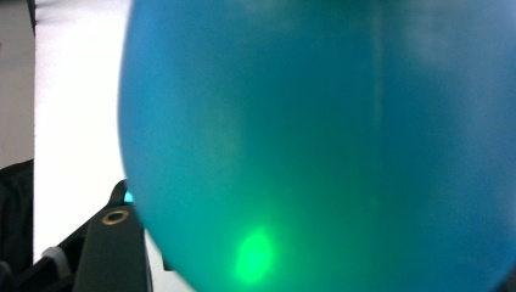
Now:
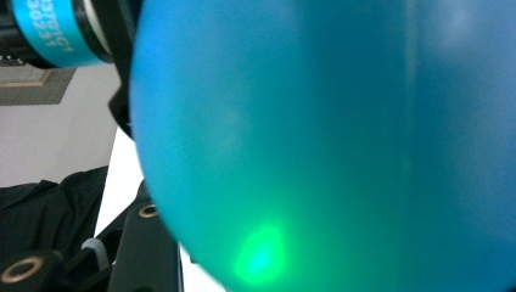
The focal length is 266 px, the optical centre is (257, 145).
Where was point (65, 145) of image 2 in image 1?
out of view
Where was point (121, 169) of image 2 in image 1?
[49, 116]
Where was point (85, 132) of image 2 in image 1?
[20, 154]
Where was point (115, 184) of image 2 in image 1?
[46, 129]
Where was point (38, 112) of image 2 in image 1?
out of view
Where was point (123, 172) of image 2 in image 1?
[52, 118]
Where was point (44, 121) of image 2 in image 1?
out of view
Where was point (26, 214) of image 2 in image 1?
out of view
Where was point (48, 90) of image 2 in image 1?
out of view
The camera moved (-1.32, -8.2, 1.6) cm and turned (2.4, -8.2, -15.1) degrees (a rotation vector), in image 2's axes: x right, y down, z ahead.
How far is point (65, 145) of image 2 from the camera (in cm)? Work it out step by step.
Match in image 1: out of view, so can't triangulate
Depth by eye ≈ 107.0 cm
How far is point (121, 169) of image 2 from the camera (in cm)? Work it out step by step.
Match in image 1: (49, 116)
Lens distortion: small
Without the rotation = (49, 116) rotated by (-2.4, 8.2, 15.1) degrees = (117, 86)
Parallax in y = 86 − 169 = -83 px
Pixels from centre = 86 − 145 = -59 px
Depth = (focal length × move down − pixels from centre × move ahead) / parallax = (266 × (-8.2) − (-59) × 1.6) / (-83) = (-2181.2 − (-94.4)) / (-83) = -2086.8 / (-83) = 25.1 cm
